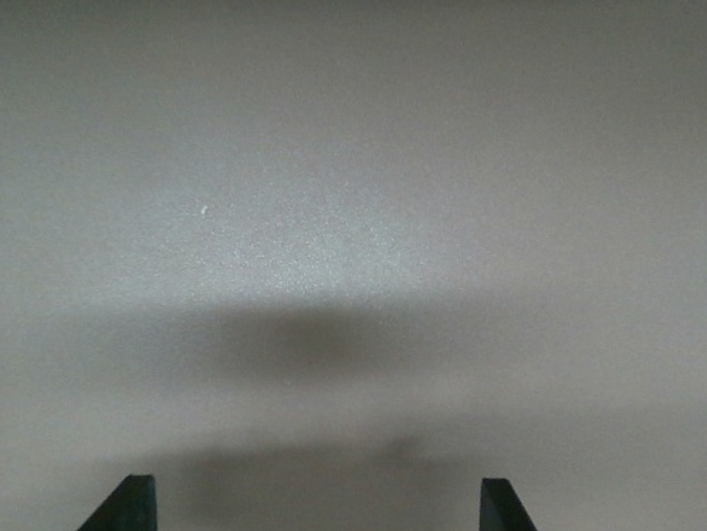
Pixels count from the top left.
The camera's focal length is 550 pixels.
Question: What is the depth value of the point at (80, 239)? Reply in plain English.
Answer: The camera sees the point at (80, 239) at a depth of 21.3 cm.

Question: Find the distance between the point at (430, 440) and the camera. Reply in plain English.
Answer: The camera sees the point at (430, 440) at a depth of 21.8 cm.

Question: the depth at the point at (673, 3)? Reply in plain English.
Answer: The scene depth at the point at (673, 3) is 23.8 cm.

Question: How much distance separates the camera from the point at (246, 244)? Reply in plain English.
Answer: From where the picture was taken, the point at (246, 244) is about 21.8 cm away.

Question: I'm wondering how far the point at (80, 239) is from the point at (246, 244). Reply in plain English.
Answer: Measured in 3D, the distance from the point at (246, 244) to the point at (80, 239) is 6.4 cm.

Question: I want to know how far the point at (702, 516) is from the camera. Reply in plain English.
Answer: From the viewpoint of this photo, the point at (702, 516) is 22.5 cm away.

